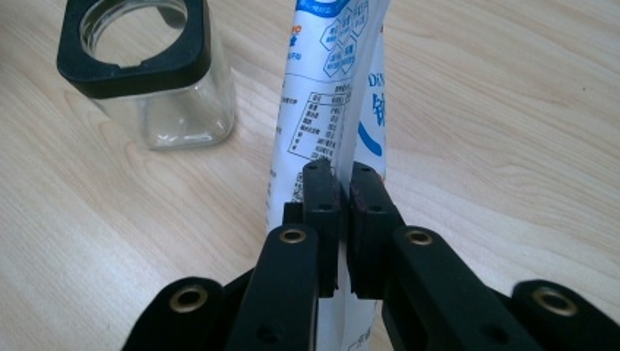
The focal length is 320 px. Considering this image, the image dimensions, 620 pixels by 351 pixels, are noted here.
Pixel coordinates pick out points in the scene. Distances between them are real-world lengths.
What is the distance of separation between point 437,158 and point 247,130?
0.137m

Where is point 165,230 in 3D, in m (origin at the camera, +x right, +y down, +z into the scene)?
(-0.093, 0.036, 0.205)

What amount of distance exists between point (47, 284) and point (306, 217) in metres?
0.204

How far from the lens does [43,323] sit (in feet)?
0.605

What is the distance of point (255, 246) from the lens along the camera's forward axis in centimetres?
20.0

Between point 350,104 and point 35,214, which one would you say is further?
point 35,214

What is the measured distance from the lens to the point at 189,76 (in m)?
0.161

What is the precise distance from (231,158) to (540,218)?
20.9 centimetres

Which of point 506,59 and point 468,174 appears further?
point 506,59

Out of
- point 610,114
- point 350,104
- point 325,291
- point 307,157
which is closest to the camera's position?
point 325,291

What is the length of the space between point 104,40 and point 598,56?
357mm

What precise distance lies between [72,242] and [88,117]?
9.5 cm

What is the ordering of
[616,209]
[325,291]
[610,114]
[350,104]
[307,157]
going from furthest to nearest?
[610,114] > [616,209] > [307,157] > [350,104] > [325,291]

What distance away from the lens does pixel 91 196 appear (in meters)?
0.214

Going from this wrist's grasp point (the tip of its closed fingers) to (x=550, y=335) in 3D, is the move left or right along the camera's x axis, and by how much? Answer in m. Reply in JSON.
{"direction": "right", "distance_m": 0.029}

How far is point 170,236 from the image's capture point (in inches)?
8.00

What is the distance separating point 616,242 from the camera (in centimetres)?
19.8

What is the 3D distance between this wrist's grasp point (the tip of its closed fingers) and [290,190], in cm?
2.6

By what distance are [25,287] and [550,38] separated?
42.1 centimetres

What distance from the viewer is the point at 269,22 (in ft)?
0.895

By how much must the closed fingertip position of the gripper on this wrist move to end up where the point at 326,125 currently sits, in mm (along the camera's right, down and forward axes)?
(-2, -26, 9)

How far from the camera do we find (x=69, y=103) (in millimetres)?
244

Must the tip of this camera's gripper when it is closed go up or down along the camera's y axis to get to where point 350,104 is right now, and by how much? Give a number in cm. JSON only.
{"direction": "up", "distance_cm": 3.0}

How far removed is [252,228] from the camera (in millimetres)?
204

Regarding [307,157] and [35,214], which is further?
[35,214]

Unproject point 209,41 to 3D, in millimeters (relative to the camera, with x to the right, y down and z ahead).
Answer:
(-55, -74, 175)

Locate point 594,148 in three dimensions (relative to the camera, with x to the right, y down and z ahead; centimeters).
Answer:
(20.2, -1.9, 22.4)
